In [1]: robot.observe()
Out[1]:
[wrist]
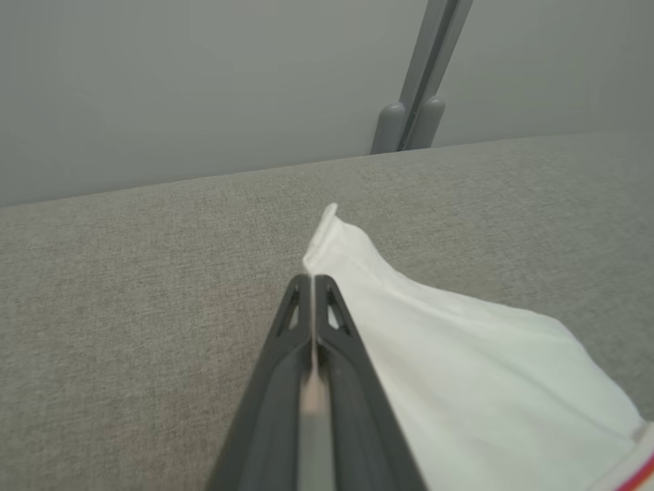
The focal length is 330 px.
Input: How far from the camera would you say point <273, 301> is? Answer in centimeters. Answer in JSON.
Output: {"result_cm": 14.0}
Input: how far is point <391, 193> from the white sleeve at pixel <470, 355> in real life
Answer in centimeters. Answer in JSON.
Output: {"result_cm": 10.0}
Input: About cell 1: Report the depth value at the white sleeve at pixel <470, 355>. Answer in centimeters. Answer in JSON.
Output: {"result_cm": 13.6}
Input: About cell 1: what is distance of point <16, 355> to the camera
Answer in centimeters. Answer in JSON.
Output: {"result_cm": 11.4}
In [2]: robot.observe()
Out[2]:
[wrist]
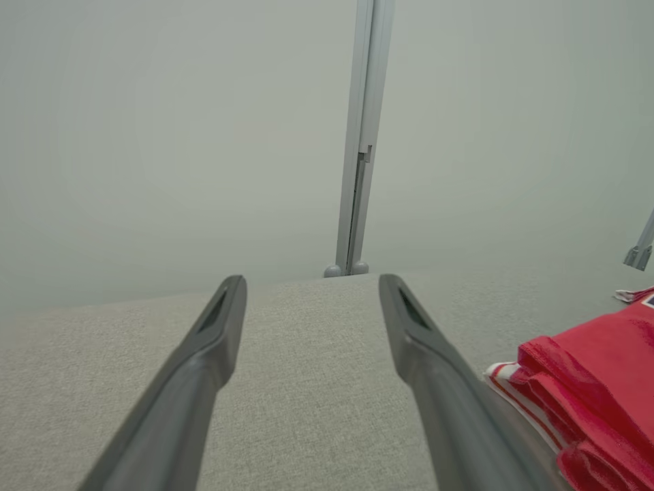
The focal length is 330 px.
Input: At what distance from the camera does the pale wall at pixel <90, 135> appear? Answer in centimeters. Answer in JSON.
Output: {"result_cm": 53.0}
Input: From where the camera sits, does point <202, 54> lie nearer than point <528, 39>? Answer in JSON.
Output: {"result": true}
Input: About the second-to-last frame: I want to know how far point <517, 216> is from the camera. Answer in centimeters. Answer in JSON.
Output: {"result_cm": 19.5}
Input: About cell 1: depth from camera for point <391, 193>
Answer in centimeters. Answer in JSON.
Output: {"result_cm": 19.7}
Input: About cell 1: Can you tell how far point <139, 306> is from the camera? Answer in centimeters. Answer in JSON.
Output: {"result_cm": 13.2}
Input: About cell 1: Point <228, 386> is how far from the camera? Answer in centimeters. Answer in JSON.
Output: {"result_cm": 11.6}
